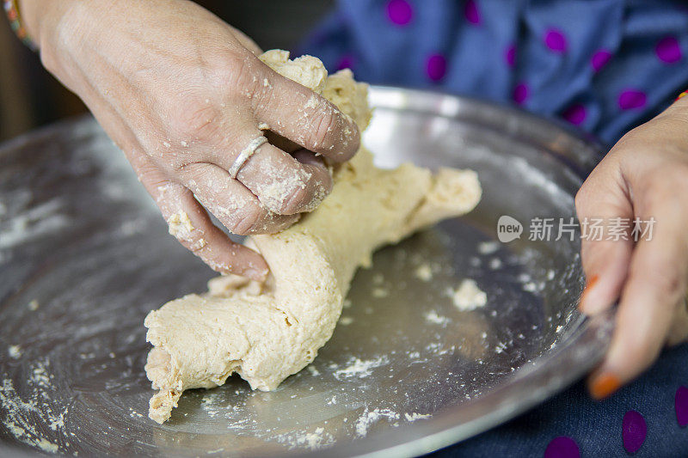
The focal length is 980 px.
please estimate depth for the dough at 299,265 Around 48.9 cm.
